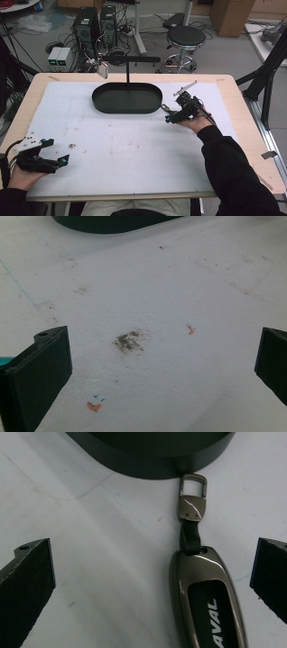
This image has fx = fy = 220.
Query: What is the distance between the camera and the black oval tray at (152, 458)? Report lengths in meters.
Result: Approximately 0.15 m.
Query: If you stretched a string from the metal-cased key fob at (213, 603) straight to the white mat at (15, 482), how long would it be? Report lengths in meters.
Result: Approximately 0.17 m.
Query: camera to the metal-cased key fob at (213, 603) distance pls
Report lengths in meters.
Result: Approximately 0.14 m.
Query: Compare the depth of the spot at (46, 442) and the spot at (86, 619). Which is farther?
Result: The spot at (46, 442).
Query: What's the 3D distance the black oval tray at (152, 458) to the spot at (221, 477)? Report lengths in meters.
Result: Approximately 0.07 m.
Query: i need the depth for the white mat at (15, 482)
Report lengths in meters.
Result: Approximately 0.17 m.
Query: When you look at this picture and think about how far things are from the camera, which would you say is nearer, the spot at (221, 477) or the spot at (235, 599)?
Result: The spot at (235, 599).
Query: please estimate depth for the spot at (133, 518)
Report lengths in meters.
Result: Approximately 0.17 m.
